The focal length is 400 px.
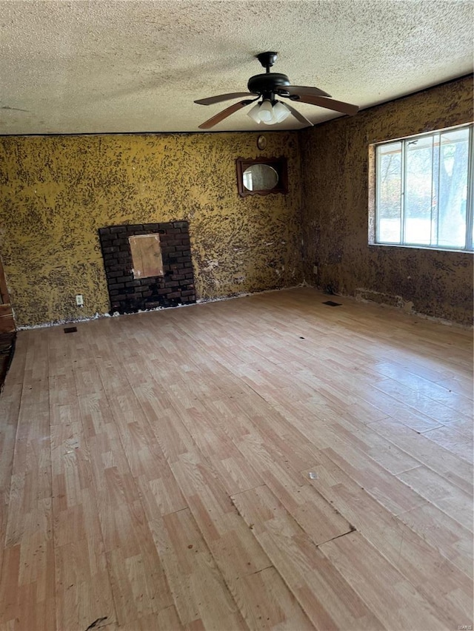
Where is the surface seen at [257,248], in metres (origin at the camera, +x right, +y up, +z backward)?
(0.31, 1.02, -6.00)

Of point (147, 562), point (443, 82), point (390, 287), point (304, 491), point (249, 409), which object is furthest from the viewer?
point (390, 287)

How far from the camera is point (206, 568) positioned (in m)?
1.52

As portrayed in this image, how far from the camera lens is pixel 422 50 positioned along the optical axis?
2.77 meters

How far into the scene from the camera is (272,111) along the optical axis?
276cm

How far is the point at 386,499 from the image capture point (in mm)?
1787

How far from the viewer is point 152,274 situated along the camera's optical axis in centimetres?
552

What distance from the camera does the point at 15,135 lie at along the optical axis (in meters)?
4.62

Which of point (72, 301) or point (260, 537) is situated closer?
point (260, 537)

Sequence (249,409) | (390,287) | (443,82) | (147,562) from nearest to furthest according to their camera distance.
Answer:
(147,562)
(249,409)
(443,82)
(390,287)

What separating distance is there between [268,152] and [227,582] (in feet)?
18.2

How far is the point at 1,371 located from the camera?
3764 millimetres

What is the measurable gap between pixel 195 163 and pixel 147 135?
0.71m

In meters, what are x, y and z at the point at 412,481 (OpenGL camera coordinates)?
(0.84, -0.79, -1.89)

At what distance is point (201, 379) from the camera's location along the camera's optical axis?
3.21m

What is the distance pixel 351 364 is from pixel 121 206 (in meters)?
3.65

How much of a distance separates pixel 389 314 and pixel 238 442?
2987 mm

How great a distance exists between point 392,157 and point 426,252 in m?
1.20

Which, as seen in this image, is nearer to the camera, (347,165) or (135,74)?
(135,74)

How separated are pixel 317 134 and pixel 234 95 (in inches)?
130

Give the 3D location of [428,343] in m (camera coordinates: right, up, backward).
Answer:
(1.75, -0.26, -3.62)

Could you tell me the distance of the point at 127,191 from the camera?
521 centimetres

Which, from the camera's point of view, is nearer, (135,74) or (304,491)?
(304,491)
